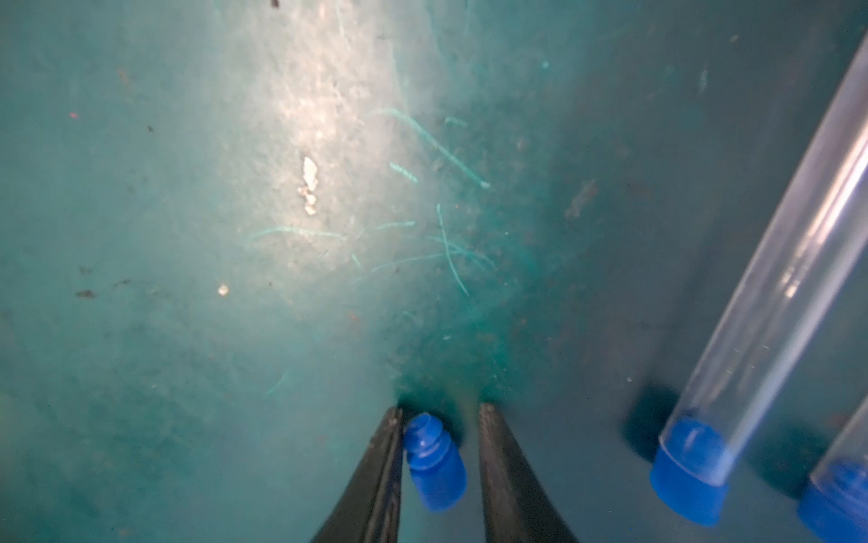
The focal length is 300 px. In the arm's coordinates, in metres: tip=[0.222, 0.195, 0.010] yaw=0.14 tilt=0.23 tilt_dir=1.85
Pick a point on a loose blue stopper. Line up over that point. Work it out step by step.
Loose blue stopper: pixel (434, 465)
Going straight down, the gripper lands at: (435, 427)
Offset right in the picture: about 0.000 m
Offset up in the picture: about -0.005 m
Picture right, in the arm's axes = (cos(yaw), sin(yaw)) = (cos(0.14), sin(0.14)) = (0.990, 0.140)
Picture up, in the arm's axes = (-sin(yaw), cos(yaw)) = (-0.140, 0.990)
Move = offset right * picture right + offset up * picture up = 0.000 * (0.990, 0.140) + (-0.005) * (-0.140, 0.990) = (0.001, -0.005) m
Target = tip + move = (0.222, 0.195) + (0.001, -0.005) = (0.223, 0.190) m
Distance to move = sqrt(0.001^2 + (-0.005)^2) = 0.005 m
Lined up before moving (within 0.02 m)? 0.005 < 0.02, so yes
